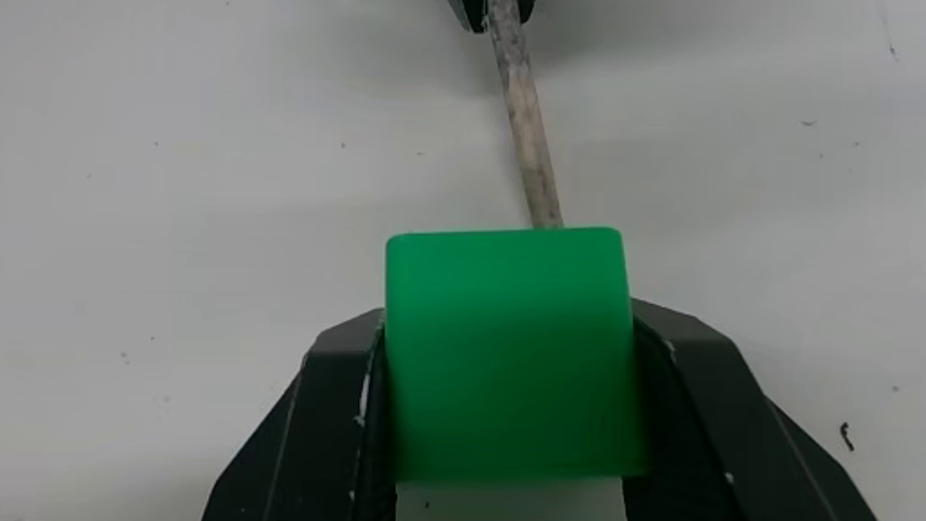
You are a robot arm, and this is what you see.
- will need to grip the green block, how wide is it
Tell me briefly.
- The green block: about 0.027m.
